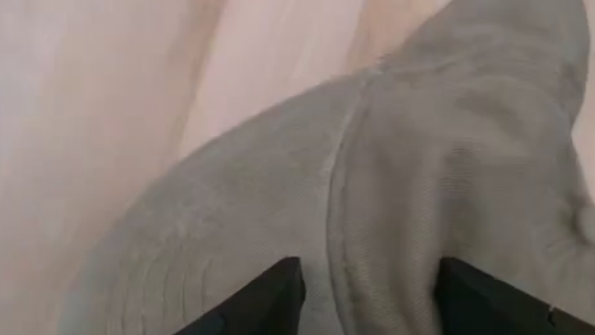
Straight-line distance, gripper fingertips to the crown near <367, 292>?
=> ~0.5 cm
